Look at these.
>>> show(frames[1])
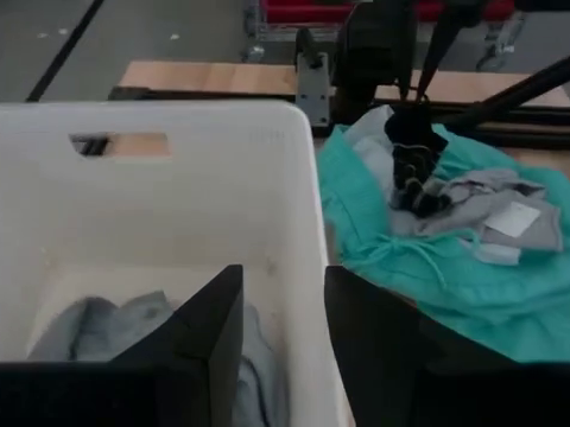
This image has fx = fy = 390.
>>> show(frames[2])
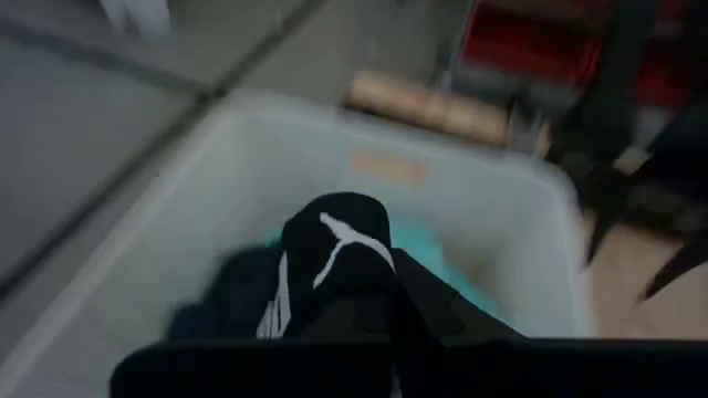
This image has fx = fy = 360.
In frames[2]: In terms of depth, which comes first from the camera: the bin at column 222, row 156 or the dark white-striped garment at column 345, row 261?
The dark white-striped garment.
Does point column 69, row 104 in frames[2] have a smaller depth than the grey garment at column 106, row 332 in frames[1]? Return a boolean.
False
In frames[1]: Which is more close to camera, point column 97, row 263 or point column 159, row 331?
Point column 159, row 331.
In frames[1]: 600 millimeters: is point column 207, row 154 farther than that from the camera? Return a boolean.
False
